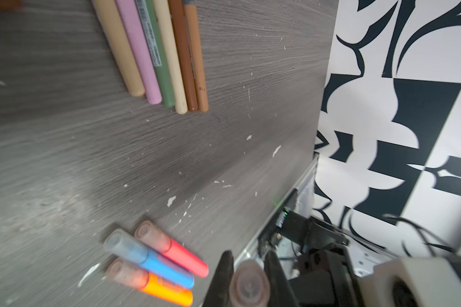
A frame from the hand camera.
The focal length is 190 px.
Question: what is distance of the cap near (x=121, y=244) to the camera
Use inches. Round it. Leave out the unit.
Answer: 6

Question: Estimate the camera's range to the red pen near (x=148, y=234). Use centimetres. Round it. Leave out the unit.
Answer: 17

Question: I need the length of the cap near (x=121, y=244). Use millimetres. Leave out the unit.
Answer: 36

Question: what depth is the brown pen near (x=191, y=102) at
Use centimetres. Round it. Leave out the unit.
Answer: 17

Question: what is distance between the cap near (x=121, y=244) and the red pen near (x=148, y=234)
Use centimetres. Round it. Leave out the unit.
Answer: 2

